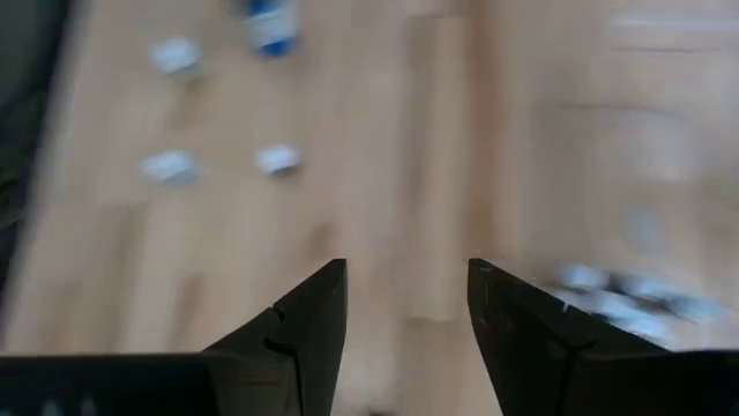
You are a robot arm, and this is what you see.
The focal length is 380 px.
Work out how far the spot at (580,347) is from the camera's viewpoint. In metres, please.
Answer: I'd estimate 0.059 metres.
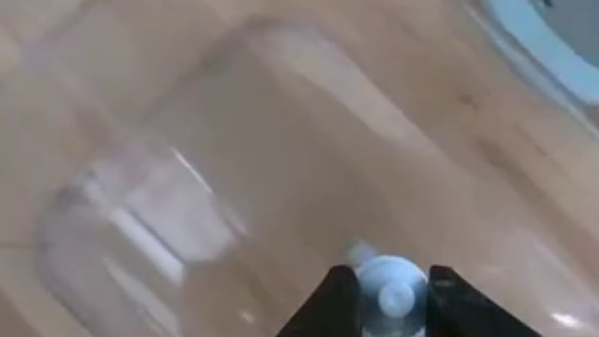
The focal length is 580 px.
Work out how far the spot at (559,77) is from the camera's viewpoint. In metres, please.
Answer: I'd estimate 0.234 metres.
